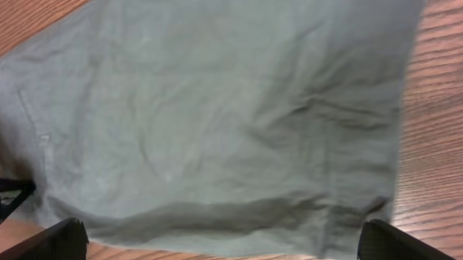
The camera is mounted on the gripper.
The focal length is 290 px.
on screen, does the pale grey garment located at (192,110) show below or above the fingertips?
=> Above
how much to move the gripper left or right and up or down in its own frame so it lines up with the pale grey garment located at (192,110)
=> Left: 33 millimeters and down: 40 millimeters
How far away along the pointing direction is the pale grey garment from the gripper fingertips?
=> 212 millimeters
